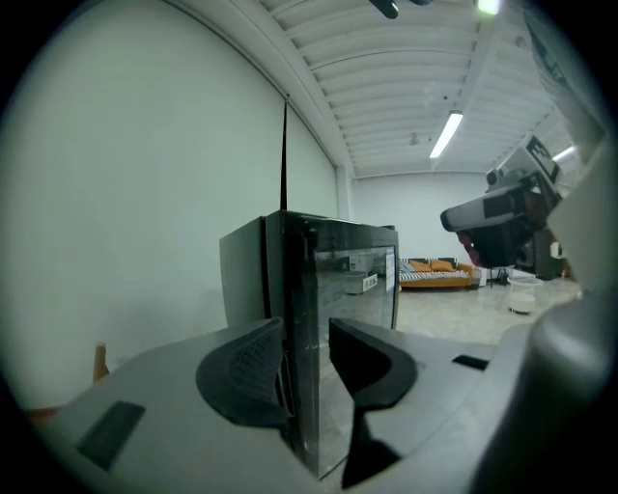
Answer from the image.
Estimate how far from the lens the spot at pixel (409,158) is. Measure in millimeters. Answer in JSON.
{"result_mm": 2706}
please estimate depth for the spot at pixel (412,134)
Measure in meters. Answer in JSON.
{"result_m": 1.711}
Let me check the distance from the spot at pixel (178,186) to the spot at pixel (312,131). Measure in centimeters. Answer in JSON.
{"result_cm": 194.3}
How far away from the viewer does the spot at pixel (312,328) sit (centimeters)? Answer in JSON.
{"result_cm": 15.1}
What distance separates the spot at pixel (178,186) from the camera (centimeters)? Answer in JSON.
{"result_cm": 45.9}
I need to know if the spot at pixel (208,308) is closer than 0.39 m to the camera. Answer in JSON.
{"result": false}
